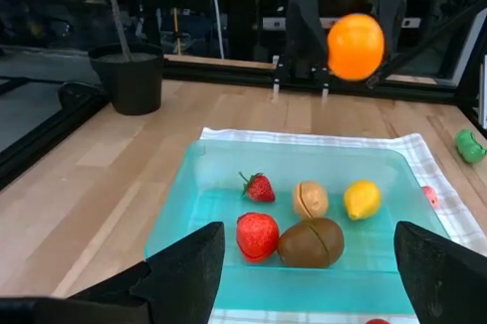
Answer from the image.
Suppose the lemon near x=362, y=197 gets packed so it sits right over the strawberry near x=257, y=187. In the photo, does the lemon near x=362, y=197 move right or left?

left

Which one, the red fruit near x=257, y=228 or the lemon near x=362, y=197, is not the rightmost of the two?

the red fruit

